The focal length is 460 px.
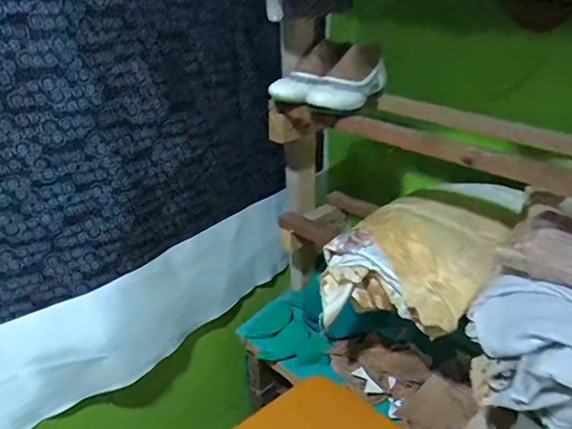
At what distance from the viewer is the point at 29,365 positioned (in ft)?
2.54

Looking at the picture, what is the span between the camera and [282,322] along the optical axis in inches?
41.09

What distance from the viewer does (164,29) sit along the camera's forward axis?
0.74 m

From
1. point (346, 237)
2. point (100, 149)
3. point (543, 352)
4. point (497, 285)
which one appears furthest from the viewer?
point (346, 237)

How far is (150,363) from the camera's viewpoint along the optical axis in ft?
3.19

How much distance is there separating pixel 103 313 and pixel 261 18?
2.100 ft

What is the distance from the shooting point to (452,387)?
2.773 ft

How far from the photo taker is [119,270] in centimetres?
79.4

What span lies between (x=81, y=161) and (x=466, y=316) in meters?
0.61

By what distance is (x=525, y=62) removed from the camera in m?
0.75

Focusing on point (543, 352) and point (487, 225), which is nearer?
point (543, 352)

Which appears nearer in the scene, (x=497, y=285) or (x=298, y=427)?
(x=497, y=285)

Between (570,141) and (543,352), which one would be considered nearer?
(543,352)

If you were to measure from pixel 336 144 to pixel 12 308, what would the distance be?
3.348ft

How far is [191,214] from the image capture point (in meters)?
0.90

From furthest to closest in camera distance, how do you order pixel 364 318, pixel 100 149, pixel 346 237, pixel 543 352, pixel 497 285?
pixel 364 318
pixel 346 237
pixel 100 149
pixel 497 285
pixel 543 352

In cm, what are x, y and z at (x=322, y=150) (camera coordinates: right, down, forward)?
(9.2, -16.3, 115.4)

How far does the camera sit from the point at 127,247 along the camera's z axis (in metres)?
0.79

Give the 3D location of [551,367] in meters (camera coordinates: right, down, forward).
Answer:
(0.321, 0.185, 0.550)

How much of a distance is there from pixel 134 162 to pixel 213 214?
23.3 cm

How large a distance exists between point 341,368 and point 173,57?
0.67 metres

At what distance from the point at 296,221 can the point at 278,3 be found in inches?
16.12

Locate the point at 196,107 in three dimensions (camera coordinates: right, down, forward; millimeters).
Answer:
(-165, -196, 838)
